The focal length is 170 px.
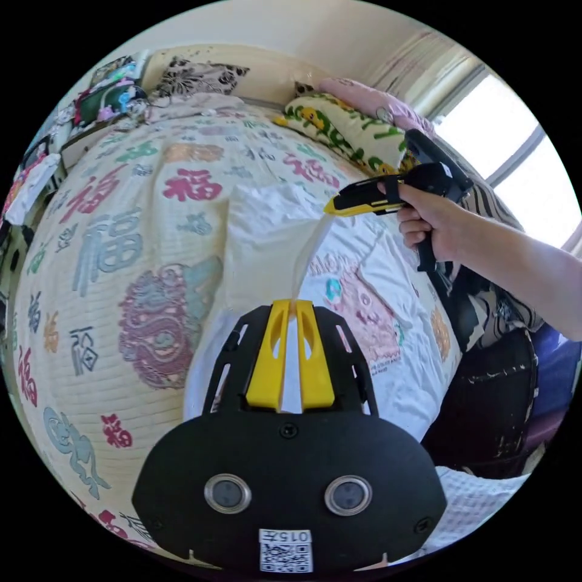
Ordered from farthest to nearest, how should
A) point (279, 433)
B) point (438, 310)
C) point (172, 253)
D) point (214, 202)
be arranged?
point (438, 310), point (214, 202), point (172, 253), point (279, 433)

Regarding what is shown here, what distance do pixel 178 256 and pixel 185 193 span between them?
18.0 centimetres

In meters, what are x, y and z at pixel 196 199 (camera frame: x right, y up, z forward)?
(-0.218, 0.220, 0.308)

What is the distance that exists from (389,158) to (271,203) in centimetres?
90.1

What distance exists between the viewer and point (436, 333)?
0.468m

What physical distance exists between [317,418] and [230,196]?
0.437m

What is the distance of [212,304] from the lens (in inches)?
9.64

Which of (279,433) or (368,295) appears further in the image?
(368,295)

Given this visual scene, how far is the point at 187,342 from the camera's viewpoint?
0.685ft

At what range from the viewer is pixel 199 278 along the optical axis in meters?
0.250

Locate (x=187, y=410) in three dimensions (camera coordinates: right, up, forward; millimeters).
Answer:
(-141, -151, 169)

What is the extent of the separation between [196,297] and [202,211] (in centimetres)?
19.4

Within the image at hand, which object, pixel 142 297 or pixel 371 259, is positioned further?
pixel 371 259

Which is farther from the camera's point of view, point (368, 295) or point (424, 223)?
point (368, 295)

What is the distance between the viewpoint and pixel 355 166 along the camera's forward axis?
0.885m

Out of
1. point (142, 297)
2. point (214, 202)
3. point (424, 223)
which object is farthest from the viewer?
point (214, 202)

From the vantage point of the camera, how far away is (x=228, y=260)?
27.9 cm

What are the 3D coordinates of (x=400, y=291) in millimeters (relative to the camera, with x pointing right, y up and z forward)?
(312, 16, 437)

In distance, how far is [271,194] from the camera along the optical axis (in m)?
0.392

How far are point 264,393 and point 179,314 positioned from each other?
22.0 cm

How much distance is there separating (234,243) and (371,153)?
105.2cm

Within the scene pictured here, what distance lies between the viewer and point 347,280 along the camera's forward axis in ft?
1.202

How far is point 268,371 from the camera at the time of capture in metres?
0.072
